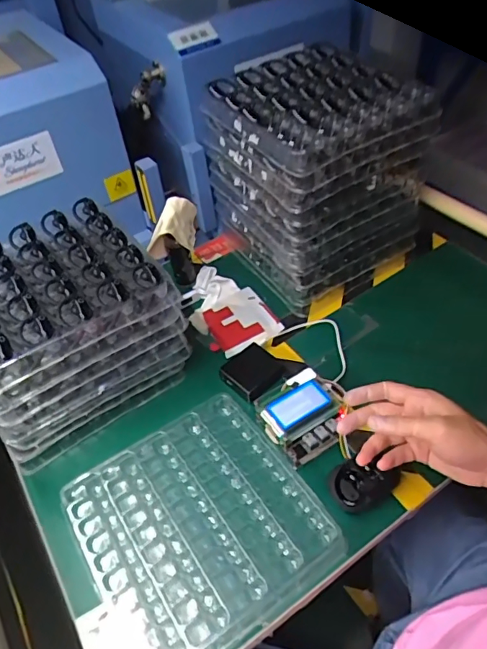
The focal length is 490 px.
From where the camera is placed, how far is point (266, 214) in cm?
75.1

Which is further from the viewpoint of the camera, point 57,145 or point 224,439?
point 57,145

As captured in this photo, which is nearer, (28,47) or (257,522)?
(257,522)

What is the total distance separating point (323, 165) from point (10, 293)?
43.3 centimetres

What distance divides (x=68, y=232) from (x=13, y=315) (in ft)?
0.497

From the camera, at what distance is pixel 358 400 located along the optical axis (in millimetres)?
540

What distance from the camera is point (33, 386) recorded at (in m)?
0.572

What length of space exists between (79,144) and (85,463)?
0.524 meters

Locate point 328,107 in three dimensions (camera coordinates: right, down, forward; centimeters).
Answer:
(11.7, -29.7, 67.0)

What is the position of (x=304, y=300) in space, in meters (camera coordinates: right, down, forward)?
(0.100, -0.040, 0.802)

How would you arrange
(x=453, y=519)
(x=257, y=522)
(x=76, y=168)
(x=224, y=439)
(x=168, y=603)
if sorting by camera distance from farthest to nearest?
(x=76, y=168), (x=453, y=519), (x=224, y=439), (x=257, y=522), (x=168, y=603)

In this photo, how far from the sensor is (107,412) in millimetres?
699

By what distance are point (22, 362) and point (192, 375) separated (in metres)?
0.251

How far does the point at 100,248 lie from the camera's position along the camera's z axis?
0.662 m

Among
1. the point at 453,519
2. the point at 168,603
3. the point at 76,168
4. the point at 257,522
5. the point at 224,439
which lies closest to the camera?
the point at 168,603

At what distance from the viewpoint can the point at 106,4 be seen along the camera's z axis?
3.151ft

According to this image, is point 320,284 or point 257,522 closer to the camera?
point 257,522

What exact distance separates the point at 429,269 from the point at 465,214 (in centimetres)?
15.8

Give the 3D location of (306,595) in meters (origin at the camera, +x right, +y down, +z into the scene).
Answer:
(0.069, 0.297, 0.535)

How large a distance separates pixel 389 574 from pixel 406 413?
554 millimetres

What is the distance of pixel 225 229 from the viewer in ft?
3.056

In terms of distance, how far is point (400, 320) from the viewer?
31.36 inches

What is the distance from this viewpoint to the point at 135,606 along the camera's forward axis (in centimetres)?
52.4
